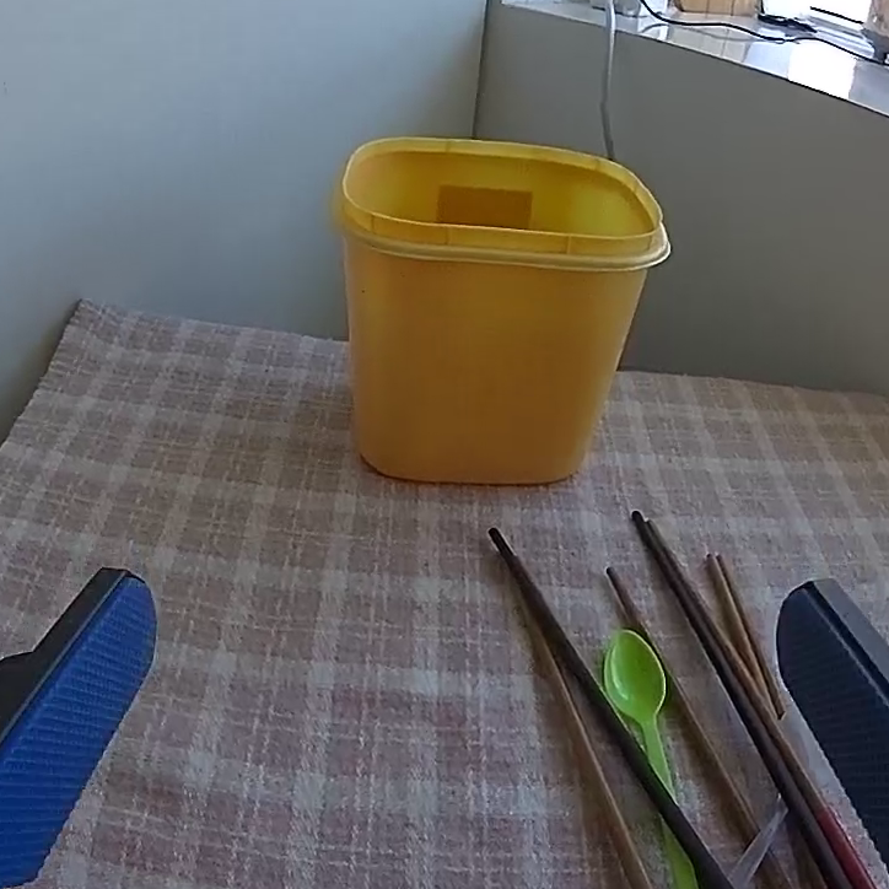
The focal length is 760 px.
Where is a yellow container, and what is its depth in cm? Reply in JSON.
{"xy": [493, 264], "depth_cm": 28.8}
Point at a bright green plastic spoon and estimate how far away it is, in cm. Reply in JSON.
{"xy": [636, 679], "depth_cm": 27.3}
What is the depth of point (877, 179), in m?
0.448
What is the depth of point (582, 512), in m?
0.359
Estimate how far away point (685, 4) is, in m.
0.792
